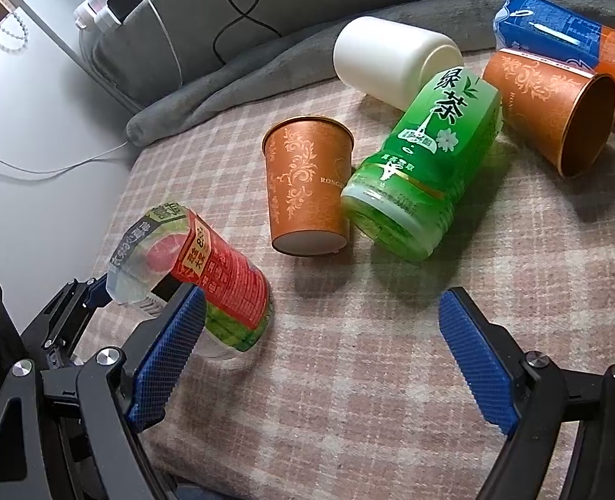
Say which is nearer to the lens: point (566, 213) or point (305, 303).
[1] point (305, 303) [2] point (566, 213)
2

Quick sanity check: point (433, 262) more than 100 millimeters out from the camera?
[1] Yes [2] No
1

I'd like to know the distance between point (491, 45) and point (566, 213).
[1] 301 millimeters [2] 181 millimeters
2

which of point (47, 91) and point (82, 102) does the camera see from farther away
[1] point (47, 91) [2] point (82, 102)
2

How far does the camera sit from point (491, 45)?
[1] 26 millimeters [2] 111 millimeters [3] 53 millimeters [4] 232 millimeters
4

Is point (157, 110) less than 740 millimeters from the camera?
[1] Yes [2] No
1

